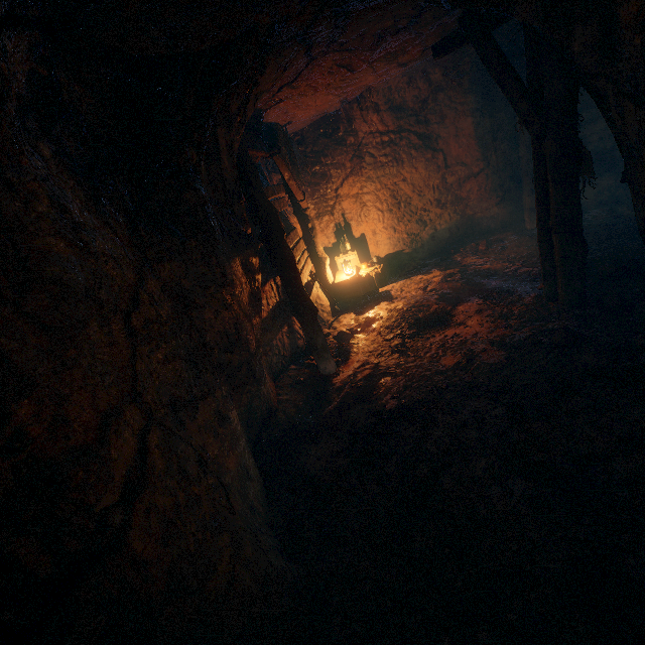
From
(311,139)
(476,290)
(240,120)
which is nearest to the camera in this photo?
(240,120)

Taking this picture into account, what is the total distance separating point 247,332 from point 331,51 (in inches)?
161

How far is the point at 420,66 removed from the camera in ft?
23.8

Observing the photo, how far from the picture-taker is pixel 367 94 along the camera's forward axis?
768 cm

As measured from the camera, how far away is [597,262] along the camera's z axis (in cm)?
592

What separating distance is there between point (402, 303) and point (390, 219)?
3.48m

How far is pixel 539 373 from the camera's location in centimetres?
401

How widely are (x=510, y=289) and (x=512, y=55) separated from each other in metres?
5.08

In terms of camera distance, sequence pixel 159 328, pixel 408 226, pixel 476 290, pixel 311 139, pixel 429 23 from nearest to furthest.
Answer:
pixel 159 328 < pixel 429 23 < pixel 476 290 < pixel 311 139 < pixel 408 226

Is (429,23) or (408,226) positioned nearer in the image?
(429,23)

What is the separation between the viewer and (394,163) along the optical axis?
8.77 metres

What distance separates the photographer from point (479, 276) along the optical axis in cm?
729

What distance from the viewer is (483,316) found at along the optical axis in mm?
5848

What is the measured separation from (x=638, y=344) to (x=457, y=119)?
692 centimetres

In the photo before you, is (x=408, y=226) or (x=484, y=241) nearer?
(x=484, y=241)

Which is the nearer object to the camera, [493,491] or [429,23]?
[493,491]

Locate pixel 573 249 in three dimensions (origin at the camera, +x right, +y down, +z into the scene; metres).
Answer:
(3.66, -1.06, 4.70)

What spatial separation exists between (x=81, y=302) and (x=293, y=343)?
4899 millimetres

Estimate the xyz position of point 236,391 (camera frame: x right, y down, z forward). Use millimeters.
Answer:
(-1240, 993, 4641)

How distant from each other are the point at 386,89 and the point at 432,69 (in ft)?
3.51

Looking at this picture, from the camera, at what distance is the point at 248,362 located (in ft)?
15.7

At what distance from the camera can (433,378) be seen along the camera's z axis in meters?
4.69

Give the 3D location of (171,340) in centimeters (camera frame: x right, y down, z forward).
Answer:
(-145, 17, 311)
